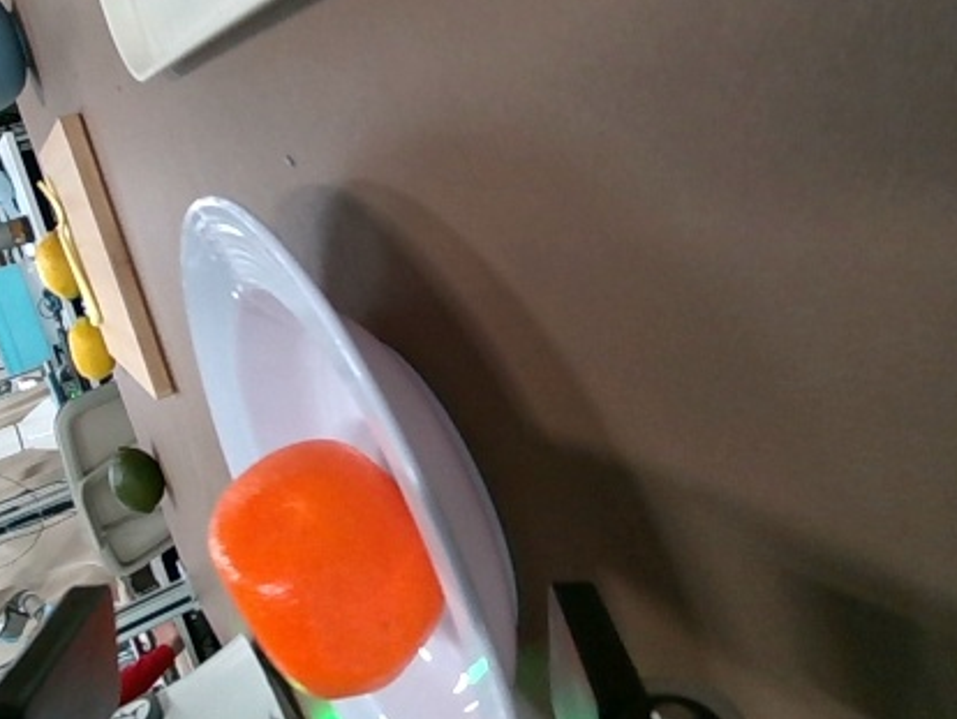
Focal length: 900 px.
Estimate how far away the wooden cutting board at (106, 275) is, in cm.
76.7
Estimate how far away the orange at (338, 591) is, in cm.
21.7
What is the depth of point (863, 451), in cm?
12.1
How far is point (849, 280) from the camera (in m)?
0.114
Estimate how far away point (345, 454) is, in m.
0.227
